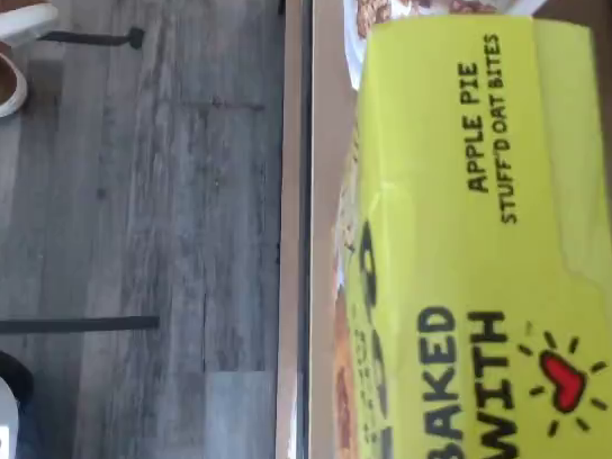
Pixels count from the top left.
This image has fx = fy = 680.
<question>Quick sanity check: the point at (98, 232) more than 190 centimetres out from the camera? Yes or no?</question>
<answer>No.</answer>
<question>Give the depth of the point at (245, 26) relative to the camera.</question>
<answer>Approximately 114.9 centimetres.</answer>
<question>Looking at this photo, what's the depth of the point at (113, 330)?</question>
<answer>Approximately 98.2 centimetres.</answer>
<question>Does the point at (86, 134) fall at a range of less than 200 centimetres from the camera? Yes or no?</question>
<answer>Yes.</answer>
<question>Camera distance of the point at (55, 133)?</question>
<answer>Approximately 106.8 centimetres.</answer>
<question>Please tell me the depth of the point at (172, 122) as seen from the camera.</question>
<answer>Approximately 108.7 centimetres.</answer>
